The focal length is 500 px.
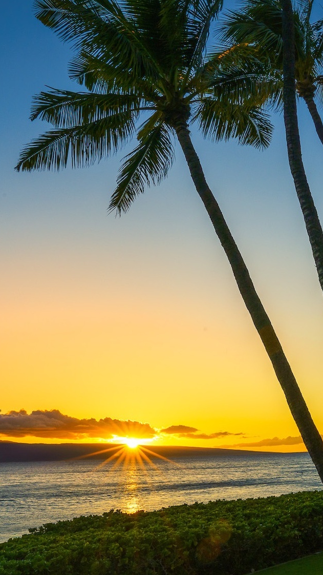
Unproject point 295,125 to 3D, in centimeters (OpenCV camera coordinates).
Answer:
(244, -295, 903)

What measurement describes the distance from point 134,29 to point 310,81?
5.00 m

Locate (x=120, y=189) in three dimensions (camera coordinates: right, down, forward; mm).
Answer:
(-1027, -2460, 12484)

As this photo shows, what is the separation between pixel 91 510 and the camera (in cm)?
4234

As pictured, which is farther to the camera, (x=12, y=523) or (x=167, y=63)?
(x=12, y=523)

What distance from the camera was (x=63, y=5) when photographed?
1059cm

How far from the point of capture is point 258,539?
871cm

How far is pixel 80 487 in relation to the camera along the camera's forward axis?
7125cm

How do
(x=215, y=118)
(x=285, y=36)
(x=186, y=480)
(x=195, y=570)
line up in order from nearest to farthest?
(x=195, y=570), (x=285, y=36), (x=215, y=118), (x=186, y=480)

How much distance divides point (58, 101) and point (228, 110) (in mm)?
3786

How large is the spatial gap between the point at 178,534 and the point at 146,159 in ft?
27.5

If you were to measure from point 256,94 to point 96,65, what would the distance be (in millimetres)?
3561

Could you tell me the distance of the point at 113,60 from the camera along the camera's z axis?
10.2 m

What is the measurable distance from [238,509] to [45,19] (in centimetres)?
1134

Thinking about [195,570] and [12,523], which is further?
[12,523]

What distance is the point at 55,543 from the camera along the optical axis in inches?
319

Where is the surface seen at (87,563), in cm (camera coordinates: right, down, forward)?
(-109, 404, 721)

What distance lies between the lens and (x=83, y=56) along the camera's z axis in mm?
11516

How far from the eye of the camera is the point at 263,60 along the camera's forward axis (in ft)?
37.9

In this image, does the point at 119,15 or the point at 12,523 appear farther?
the point at 12,523

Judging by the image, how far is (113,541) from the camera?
792 cm

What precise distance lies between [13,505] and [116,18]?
50937 millimetres

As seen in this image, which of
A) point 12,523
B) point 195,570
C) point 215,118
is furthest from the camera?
point 12,523
